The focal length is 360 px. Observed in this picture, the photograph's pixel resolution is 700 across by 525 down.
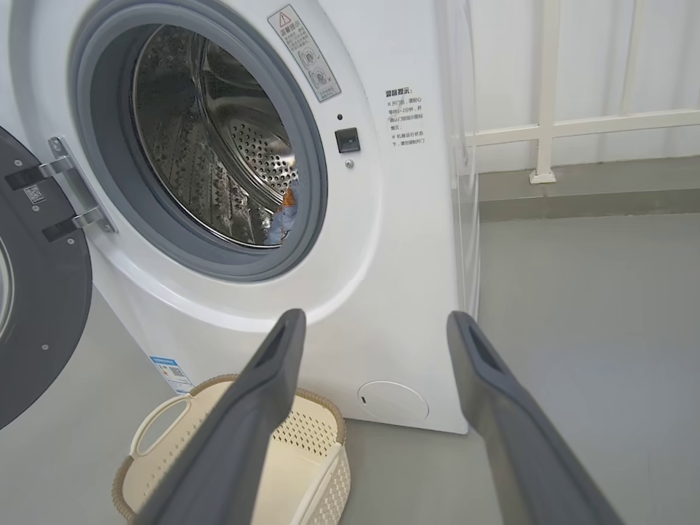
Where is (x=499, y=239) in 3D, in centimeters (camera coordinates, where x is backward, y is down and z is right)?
(-98.0, -6.4, 41.7)

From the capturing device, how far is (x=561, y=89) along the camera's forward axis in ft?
3.051

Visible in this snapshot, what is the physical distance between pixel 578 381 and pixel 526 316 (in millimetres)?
176

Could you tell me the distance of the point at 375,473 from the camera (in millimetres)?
505

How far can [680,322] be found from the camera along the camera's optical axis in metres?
0.596

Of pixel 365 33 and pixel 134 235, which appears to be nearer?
pixel 365 33

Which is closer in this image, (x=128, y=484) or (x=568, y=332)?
(x=128, y=484)

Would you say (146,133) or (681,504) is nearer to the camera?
(681,504)

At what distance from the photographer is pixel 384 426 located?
0.565 metres

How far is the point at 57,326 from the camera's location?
474 millimetres

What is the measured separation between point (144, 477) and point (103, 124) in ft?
1.501

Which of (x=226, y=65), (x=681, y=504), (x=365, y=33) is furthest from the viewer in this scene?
(x=226, y=65)

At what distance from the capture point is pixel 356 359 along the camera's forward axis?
0.479 metres

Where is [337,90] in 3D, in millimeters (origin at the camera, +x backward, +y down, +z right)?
(-312, -151, -10)

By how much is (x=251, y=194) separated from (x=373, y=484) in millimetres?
575

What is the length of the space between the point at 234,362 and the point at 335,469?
251mm

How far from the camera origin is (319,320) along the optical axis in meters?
0.461

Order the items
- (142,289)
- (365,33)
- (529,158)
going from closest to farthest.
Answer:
(365,33), (142,289), (529,158)

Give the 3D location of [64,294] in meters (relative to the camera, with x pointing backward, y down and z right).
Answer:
(-0.473, 0.043, -0.375)

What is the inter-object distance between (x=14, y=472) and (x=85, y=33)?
2.581 ft

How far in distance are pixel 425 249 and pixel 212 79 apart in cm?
56.1

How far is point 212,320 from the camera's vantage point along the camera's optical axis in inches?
21.13

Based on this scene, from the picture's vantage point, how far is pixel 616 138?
998 mm
